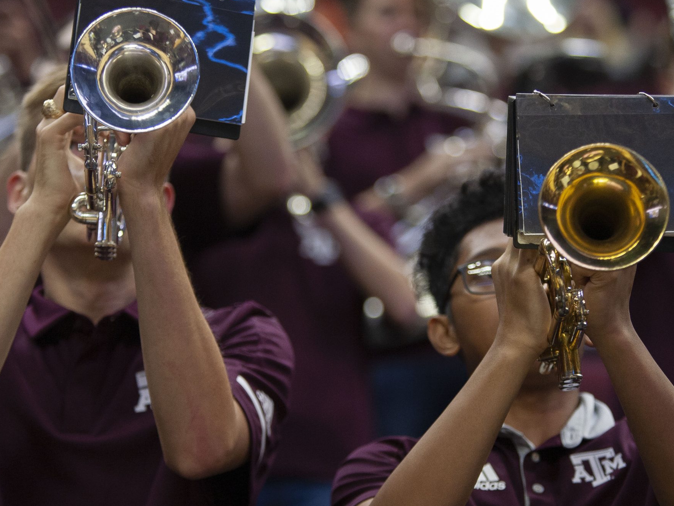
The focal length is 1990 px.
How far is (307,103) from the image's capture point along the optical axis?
7093mm

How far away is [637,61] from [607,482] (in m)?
6.77

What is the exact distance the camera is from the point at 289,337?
5.96 m

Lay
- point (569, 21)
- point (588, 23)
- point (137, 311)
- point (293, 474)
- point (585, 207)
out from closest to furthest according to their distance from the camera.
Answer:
point (585, 207) → point (137, 311) → point (293, 474) → point (569, 21) → point (588, 23)

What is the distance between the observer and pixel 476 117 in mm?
8361

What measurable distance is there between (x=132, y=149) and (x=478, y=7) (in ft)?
18.0

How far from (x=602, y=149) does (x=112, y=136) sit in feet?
2.88

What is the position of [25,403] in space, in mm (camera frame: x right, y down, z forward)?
(-601, 289, 3826)

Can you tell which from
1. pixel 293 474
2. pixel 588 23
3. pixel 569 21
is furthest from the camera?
pixel 588 23

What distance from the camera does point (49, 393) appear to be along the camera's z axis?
3877 mm

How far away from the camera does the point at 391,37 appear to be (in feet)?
27.6

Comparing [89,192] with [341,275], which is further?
[341,275]

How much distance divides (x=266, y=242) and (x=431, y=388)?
709mm

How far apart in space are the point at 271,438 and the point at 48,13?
1.88 m

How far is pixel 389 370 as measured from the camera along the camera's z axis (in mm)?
6515

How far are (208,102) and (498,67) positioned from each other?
7198 millimetres

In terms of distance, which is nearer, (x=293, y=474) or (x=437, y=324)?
(x=437, y=324)

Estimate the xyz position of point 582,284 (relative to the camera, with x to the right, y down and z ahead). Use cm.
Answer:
(40, 5, 325)

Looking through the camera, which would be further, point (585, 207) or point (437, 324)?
point (437, 324)

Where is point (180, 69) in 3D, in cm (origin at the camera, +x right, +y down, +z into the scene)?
(-27, -32, 349)

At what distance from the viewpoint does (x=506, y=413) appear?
3318 millimetres

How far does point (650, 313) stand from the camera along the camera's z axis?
5875 mm

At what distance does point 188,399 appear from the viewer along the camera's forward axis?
3.45 m
